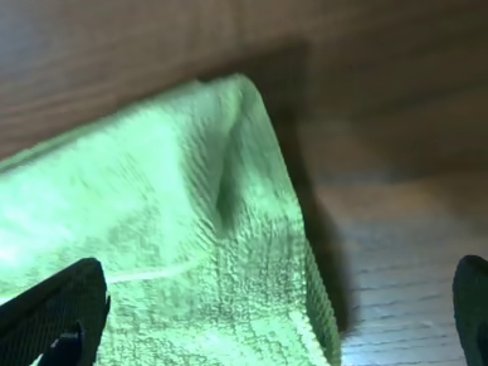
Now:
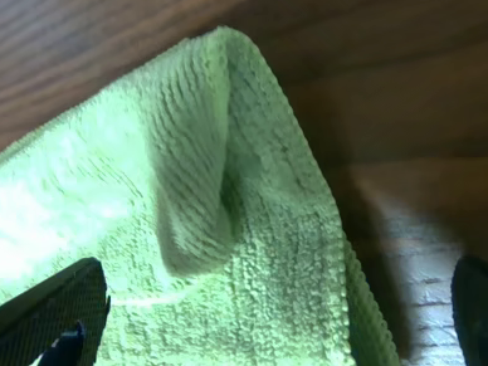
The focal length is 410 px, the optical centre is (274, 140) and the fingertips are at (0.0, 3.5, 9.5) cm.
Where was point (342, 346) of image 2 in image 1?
[301, 308]
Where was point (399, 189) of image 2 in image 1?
[345, 204]
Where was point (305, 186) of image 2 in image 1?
[280, 197]
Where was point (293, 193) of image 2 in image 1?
[271, 201]
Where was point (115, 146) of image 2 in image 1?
[143, 150]
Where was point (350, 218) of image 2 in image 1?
[309, 223]
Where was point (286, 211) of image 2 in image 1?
[263, 215]
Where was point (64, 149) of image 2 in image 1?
[97, 150]
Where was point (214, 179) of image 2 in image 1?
[215, 185]
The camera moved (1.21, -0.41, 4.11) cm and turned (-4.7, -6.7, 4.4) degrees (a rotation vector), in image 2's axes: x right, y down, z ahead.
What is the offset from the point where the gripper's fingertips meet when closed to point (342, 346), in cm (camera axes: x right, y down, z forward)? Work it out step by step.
In image 1: (301, 308)
Lens distortion: small
Without the rotation = (301, 308) rotated by (4.7, 6.7, -4.4) degrees = (360, 268)
Disparity in y = 268 - 346 = -78 px
Pixels from centre = 268 - 140 = 128 px
Depth = (focal length * move down - pixels from centre * move ahead) / disparity = (410 * (-0.41) - 128 * 4.11) / (-78) = (-168.1 - 526.08) / (-78) = -694.18 / (-78) = 8.9 cm
Right of the camera = (x - centre x) * depth / focal length = (342 - 274) * 8.9 / 410 = 1.5 cm
Down from the camera = (y - centre y) * depth / focal length = (346 - 140) * 8.9 / 410 = 4.5 cm
From the fingertips = (right, down, depth) - fingertips = (1.5, 4.5, 8.9) - (0.0, 3.5, 9.5) = (1.5, 1.0, -0.6) cm
Would closing now pinch that exact spot? yes
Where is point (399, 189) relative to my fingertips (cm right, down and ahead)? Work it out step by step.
In image 1: (345, 204)
Lens distortion: small
Without the rotation = (345, 204) rotated by (4.7, 6.7, -4.4) degrees = (398, 164)
Disparity in y = 164 - 189 = -25 px
Pixels from centre = 164 - 140 = 24 px
Depth = (focal length * move down - pixels from centre * move ahead) / disparity = (410 * (-0.41) - 24 * 4.11) / (-25) = (-168.1 - 98.64) / (-25) = -266.74 / (-25) = 10.7 cm
Right of the camera = (x - centre x) * depth / focal length = (399 - 274) * 10.7 / 410 = 3.3 cm
Down from the camera = (y - centre y) * depth / focal length = (189 - 140) * 10.7 / 410 = 1.3 cm
From the fingertips = (right, down, depth) - fingertips = (3.3, 1.3, 10.7) - (0.0, 3.5, 9.5) = (3.3, -2.2, 1.2) cm
Would closing now pinch that exact spot? no
